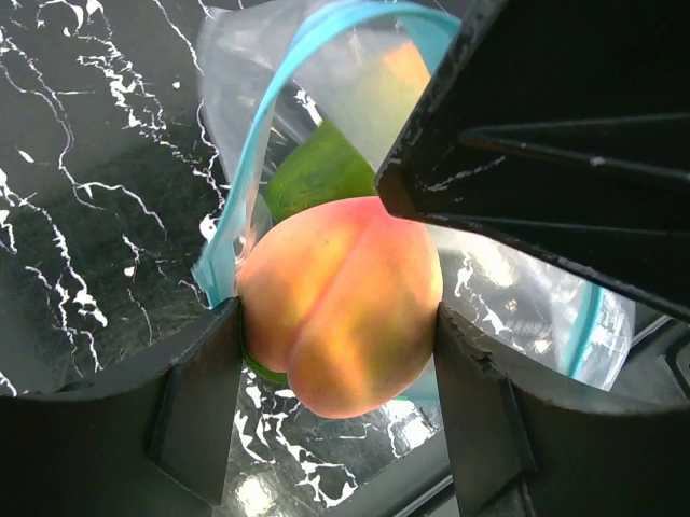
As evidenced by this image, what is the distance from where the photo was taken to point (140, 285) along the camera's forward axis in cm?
26.2

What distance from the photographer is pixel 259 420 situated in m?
0.266

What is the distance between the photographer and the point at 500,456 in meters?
0.085

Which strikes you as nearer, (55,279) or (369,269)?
(369,269)

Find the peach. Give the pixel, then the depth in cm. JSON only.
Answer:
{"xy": [340, 312], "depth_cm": 12.3}

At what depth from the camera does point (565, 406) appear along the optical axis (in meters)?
0.064

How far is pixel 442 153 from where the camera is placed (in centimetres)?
8.3

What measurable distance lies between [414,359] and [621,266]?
0.241 feet

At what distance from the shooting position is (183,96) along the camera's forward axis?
27.6 centimetres

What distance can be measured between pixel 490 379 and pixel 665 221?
4.5cm

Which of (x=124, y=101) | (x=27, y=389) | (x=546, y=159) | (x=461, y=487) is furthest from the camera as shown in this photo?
(x=124, y=101)

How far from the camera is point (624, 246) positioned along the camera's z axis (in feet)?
0.226

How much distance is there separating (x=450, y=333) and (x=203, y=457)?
0.073 m

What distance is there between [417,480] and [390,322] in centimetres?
20.6

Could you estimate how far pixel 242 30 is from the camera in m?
0.285

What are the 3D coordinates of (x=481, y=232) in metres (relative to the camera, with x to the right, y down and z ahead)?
(0.029, -0.007, 0.091)

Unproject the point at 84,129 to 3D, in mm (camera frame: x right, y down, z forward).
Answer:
(-167, -85, 265)

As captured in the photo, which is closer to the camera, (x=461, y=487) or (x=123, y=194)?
(x=461, y=487)
